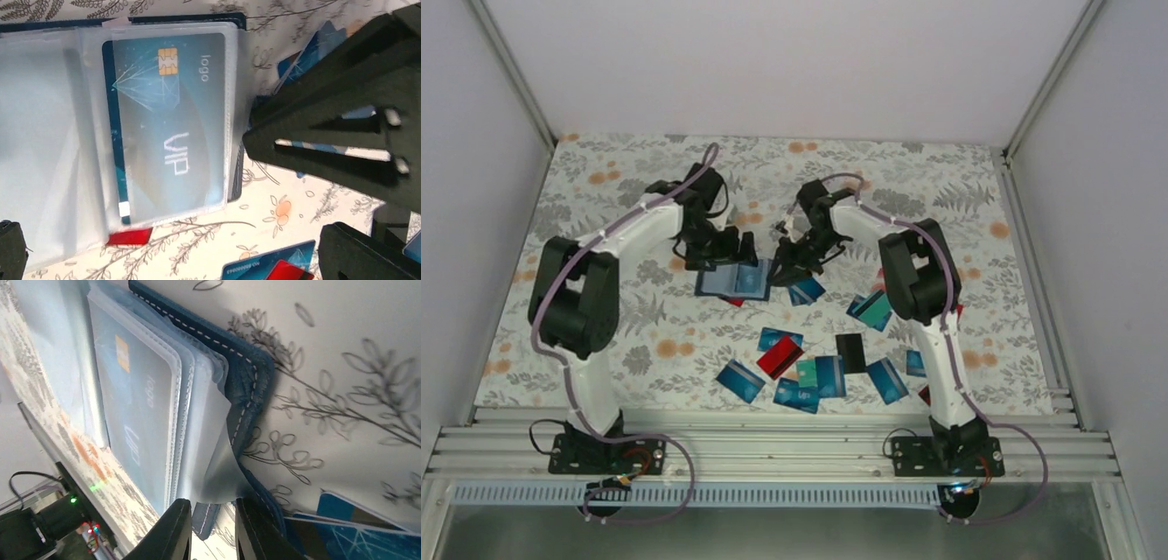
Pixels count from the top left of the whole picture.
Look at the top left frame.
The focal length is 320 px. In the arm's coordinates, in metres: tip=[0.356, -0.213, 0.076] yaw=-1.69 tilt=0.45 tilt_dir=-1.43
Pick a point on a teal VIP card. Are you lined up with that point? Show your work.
Teal VIP card: pixel (170, 122)
Where the gripper would land: (123, 169)
Error right in the picture ≈ 0.023 m
Error up in the picture ≈ 0.020 m
Picture right, in the arm's axes = (cos(yaw), sin(yaw)) = (cos(-1.69), sin(-1.69)) = (-0.119, -0.993)
Picture up, in the arm's axes = (-sin(yaw), cos(yaw)) = (0.993, -0.119)
Move = error right × picture right + error up × picture up = 0.023 × (-0.119, -0.993) + 0.020 × (0.993, -0.119) = (0.017, -0.025) m
New position = tip + move = (0.356, -0.213) + (0.017, -0.025) = (0.373, -0.238) m
Distance to move = √(0.017² + (-0.025)²) = 0.030 m
Lined up (within 0.02 m)? 0.030 ≥ 0.02, so no
